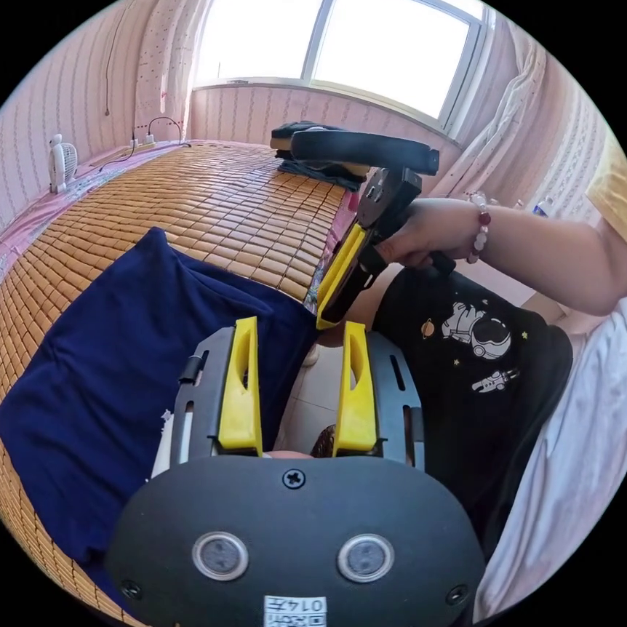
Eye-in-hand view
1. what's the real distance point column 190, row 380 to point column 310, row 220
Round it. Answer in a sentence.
The direct distance between point column 190, row 380 and point column 310, row 220 works out to 15 in.
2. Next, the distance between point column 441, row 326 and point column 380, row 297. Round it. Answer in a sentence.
Measured in 3D, the distance from point column 441, row 326 to point column 380, row 297 is 3 in.
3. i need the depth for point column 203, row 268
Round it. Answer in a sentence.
In camera coordinates, point column 203, row 268 has a depth of 10 in.
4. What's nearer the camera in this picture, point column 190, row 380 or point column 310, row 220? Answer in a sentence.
Point column 190, row 380 and point column 310, row 220 differ in depth, and the closer of them is point column 190, row 380.
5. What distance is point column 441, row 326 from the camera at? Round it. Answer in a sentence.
In this image, the depth of point column 441, row 326 is roughly 7 in.
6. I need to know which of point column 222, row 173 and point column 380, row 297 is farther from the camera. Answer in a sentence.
Of point column 222, row 173 and point column 380, row 297, the more distant from the viewpoint is point column 222, row 173.
